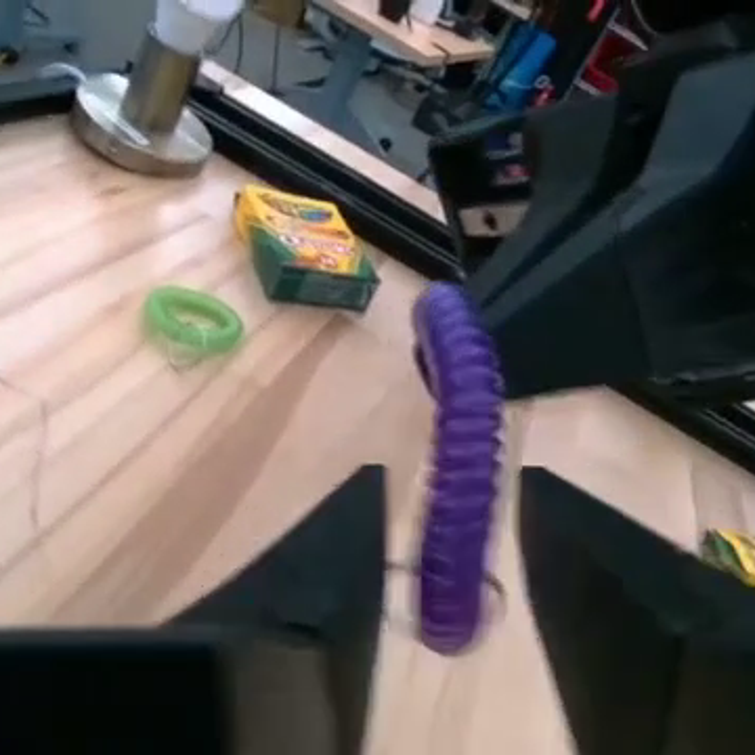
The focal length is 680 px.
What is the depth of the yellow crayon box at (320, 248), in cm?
45.1
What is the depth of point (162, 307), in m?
0.36
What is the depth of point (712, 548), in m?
0.43
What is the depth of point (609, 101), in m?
0.15
